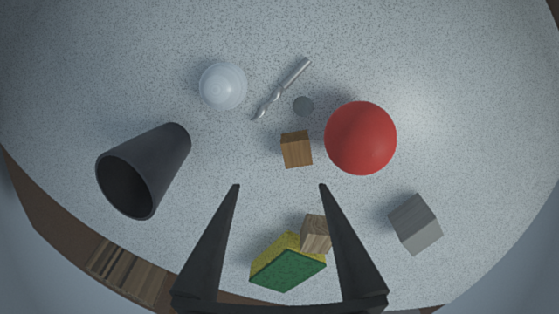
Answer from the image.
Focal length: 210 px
**Question:** Please tell me whether the sponge at (285, 264) or the coin at (303, 105) is farther from the camera. Use a full sentence.
**Answer:** Of the sponge at (285, 264) and the coin at (303, 105), the camera is farther from the sponge.

**Question:** Which is more close to camera, the cube at (296, 149) or the cup at (151, 163)? Use a full sentence.
**Answer:** Of the cup at (151, 163) and the cube at (296, 149), the one nearer the lens is the cup.

**Question:** Please report the distance between the lens and the ball at (360, 138). Report lengths in cm. Use a full sentence.
**Answer:** Looking through the camera, the ball at (360, 138) is about 14.5cm away.

**Question:** What distance is there between the ball at (360, 138) and the coin at (303, 105), in cm? Use a full sentence.
**Answer:** The distance of the ball at (360, 138) from the coin at (303, 105) is about 7.2cm.

**Question:** Looking at this photo, is the spot at pixel (210, 42) or the spot at pixel (88, 228) farther from where the picture was taken? Use a full sentence.
**Answer:** For the spot at pixel (210, 42) versus the spot at pixel (88, 228), the deeper object is the spot at pixel (88, 228).

**Question:** The spot at pixel (336, 78) closer than 40cm to the lens? Return a boolean.
**Answer:** True

**Question:** For this photo, is the spot at pixel (118, 287) or the spot at pixel (162, 8) closer to the camera? Use a full sentence.
**Answer:** In this photo, of the spot at pixel (118, 287) and the spot at pixel (162, 8), the one closer to the camera is the spot at pixel (162, 8).

